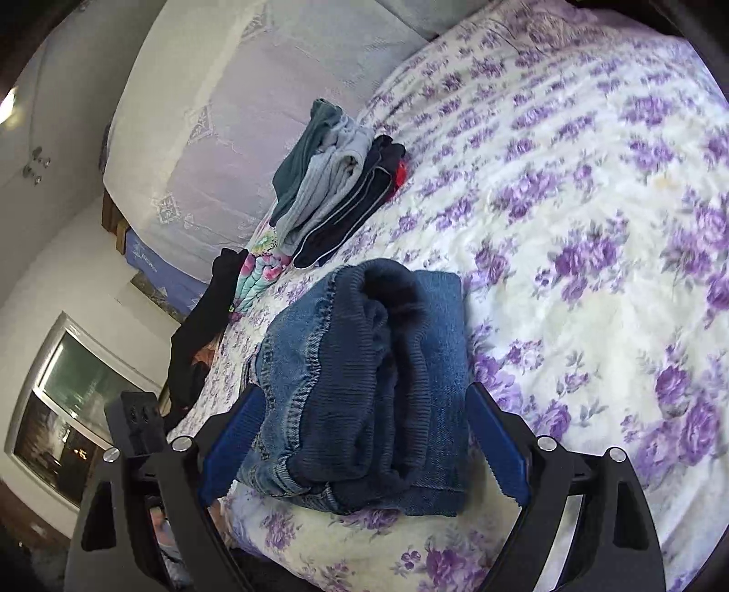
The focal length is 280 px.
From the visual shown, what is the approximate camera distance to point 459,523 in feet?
0.32

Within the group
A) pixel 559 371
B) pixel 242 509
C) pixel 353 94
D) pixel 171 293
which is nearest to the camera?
pixel 559 371

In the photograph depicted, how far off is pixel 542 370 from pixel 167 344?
85.71 inches

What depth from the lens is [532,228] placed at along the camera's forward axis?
164 millimetres

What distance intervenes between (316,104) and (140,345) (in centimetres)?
194.1

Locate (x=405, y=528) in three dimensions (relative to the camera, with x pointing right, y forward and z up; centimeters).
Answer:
(2.0, 11.3, -11.4)

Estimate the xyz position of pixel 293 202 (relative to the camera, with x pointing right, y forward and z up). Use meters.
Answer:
(-0.134, 0.475, 0.198)

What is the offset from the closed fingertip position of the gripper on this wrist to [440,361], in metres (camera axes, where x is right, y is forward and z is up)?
(0.036, 0.005, 0.011)

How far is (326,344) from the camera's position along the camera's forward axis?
137 mm

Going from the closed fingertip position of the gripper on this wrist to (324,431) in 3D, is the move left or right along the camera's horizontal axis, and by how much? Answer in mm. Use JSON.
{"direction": "left", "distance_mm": 20}

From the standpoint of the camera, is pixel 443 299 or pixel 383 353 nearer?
pixel 383 353

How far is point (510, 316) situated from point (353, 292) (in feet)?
0.30

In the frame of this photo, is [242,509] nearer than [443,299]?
No

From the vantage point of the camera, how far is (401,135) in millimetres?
596

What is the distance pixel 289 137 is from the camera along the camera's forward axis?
0.80 meters

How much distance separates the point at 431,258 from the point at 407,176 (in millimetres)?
260

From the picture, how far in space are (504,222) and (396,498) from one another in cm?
20.1

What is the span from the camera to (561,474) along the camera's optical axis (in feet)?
0.17

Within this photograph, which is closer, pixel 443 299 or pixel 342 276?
pixel 342 276

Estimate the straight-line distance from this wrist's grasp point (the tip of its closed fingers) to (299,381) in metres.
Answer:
0.04

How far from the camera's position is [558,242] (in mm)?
141

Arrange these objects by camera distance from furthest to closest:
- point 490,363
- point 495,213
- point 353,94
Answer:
point 353,94 > point 495,213 > point 490,363

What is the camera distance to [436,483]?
105 mm

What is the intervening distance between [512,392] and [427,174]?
343mm

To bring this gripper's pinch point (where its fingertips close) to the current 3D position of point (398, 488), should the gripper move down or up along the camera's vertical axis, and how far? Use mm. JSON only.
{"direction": "down", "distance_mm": 38}

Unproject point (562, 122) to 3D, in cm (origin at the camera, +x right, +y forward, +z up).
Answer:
(20.1, 18.5, 19.3)

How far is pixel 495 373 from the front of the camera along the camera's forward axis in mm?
136
